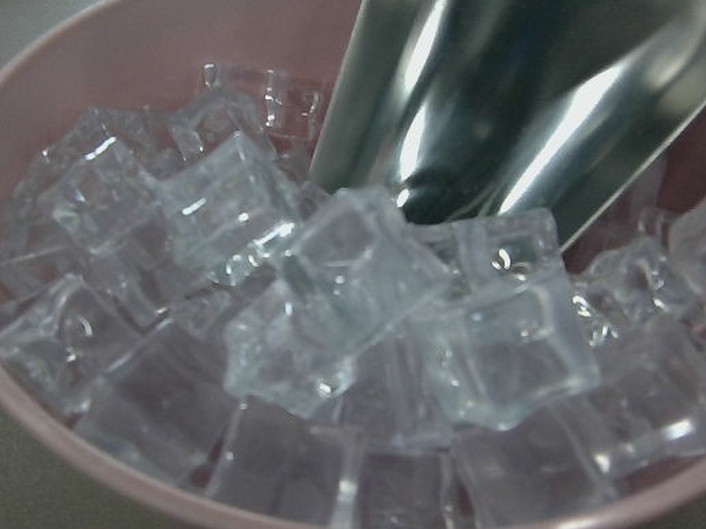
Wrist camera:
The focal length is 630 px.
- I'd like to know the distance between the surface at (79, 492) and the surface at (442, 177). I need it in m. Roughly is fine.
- 0.15 metres
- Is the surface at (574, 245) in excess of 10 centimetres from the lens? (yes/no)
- Yes
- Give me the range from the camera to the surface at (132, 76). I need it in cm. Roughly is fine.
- 21 centimetres
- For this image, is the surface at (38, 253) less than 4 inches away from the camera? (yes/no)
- No
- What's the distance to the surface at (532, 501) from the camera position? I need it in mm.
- 118 millimetres
